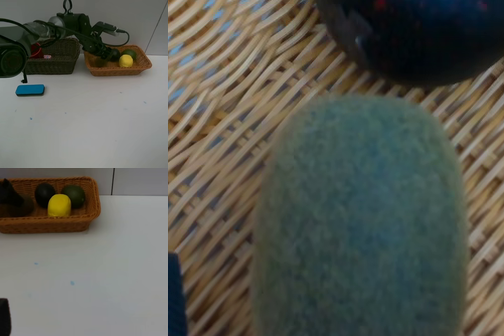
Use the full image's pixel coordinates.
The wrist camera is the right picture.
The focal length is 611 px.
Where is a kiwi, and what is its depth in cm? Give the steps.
Location: (358, 227)
Edge pixels: (256, 226), (466, 226)
Span in the image = 466 - 256 = 210 px
Actual span ≈ 5.0 cm
Depth = focal length × actual span / span in the image = 611 × 5.0 / 210 = 14.5 cm
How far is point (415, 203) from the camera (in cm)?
13.6
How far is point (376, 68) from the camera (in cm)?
16.8
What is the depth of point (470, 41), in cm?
15.3
